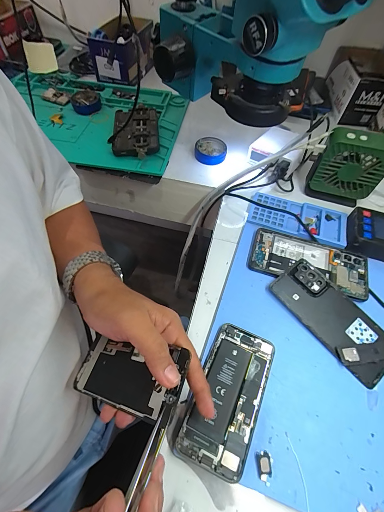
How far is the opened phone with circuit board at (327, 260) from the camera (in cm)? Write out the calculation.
Endpoints: (250, 247), (368, 281)
Physical size ≈ 17.2 cm
Size in pixels = √((368 − 250)² + (281 − 247)²) = 123 px
Focal length ≈ 260 px
Depth = focal length × physical size ÷ size in pixels = 260 × 17.2 ÷ 123 = 36.4 cm
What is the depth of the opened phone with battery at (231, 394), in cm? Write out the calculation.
Endpoints: (259, 336), (201, 466)
Physical size ≈ 15.1 cm
Size in pixels = √((259 − 201)² + (466 − 336)²) = 142 px
Depth = focal length × physical size ÷ size in pixels = 260 × 15.1 ÷ 142 = 27.6 cm
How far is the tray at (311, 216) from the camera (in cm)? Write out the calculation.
Endpoints: (249, 208), (345, 234)
Physical size ≈ 15.7 cm
Size in pixels = √((345 − 249)² + (234 − 208)²) = 99 px
Depth = focal length × physical size ÷ size in pixels = 260 × 15.7 ÷ 99 = 41.2 cm
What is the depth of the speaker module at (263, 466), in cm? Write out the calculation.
Endpoints: (261, 451), (266, 481)
Physical size ≈ 2.9 cm
Size in pixels = √((266 − 261)² + (481 − 451)²) = 30 px
Depth = focal length × physical size ÷ size in pixels = 260 × 2.9 ÷ 30 = 25.1 cm
